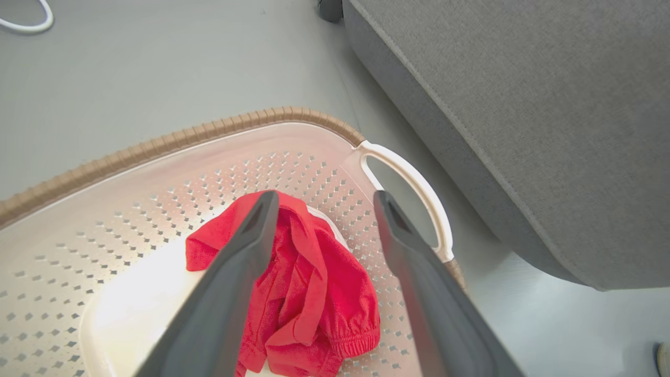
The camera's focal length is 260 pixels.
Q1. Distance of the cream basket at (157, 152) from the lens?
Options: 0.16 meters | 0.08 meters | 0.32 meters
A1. 0.16 meters

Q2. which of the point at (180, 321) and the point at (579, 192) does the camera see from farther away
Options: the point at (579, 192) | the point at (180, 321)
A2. the point at (579, 192)

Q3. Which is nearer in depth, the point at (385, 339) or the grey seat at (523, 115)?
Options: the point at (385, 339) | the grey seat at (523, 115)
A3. the point at (385, 339)

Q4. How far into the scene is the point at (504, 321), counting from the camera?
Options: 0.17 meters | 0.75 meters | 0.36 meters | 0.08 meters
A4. 0.36 meters

